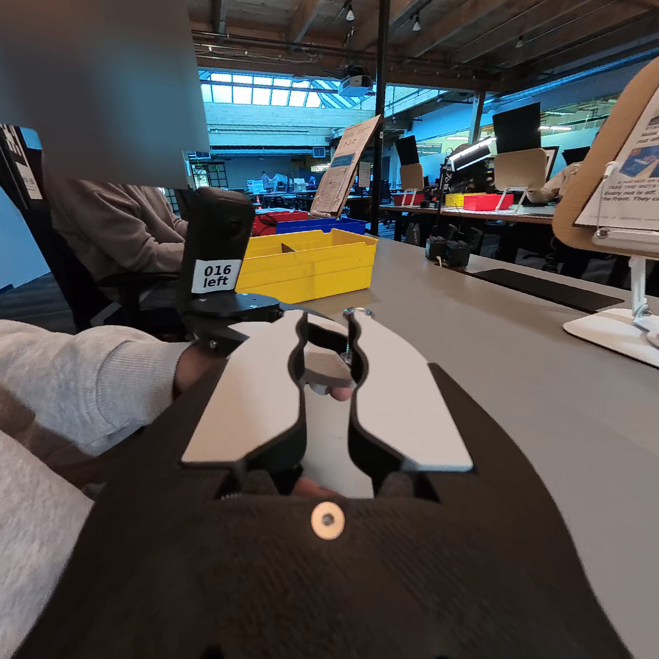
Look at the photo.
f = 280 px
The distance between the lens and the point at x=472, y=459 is 2.6 inches.
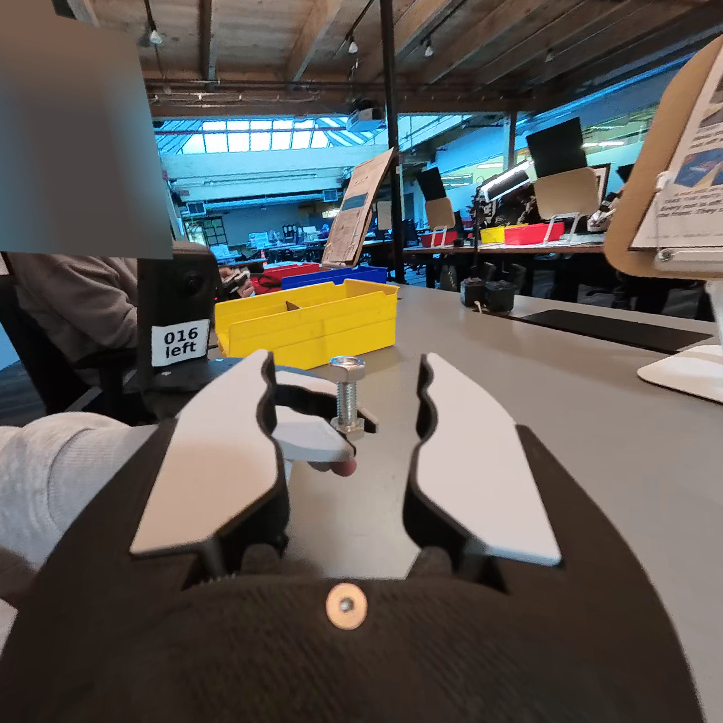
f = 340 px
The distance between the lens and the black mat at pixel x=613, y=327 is 23.0 inches.
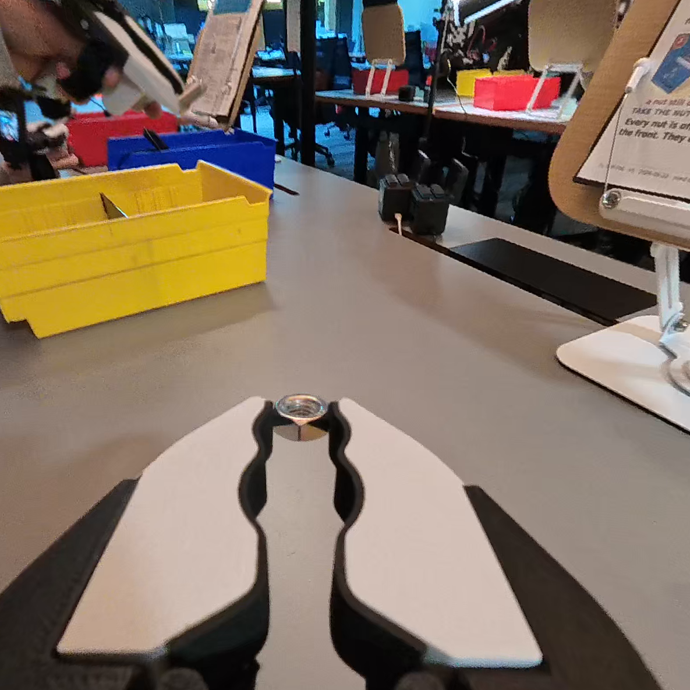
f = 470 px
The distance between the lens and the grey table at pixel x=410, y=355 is 17.9 inches.
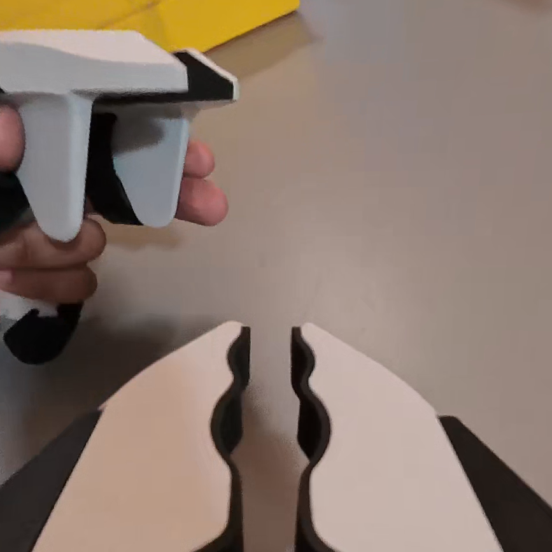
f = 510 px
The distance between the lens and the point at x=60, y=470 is 3.1 inches.
